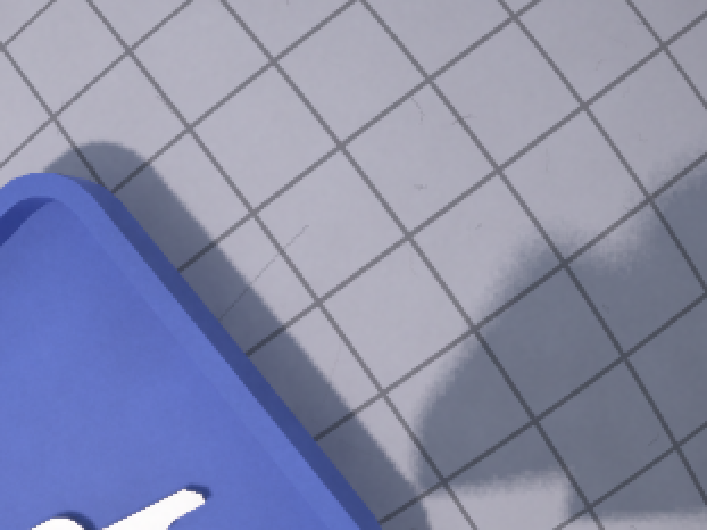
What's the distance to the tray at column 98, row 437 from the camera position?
6.6 inches
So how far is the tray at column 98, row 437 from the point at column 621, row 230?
4.9 inches
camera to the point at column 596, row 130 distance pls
6.3 inches
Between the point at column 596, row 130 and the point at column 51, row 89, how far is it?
4.8 inches
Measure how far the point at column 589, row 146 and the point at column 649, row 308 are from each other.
1.4 inches
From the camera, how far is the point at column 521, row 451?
6.4 inches
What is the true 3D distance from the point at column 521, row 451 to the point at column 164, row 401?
3.1 inches
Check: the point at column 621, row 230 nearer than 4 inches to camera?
No
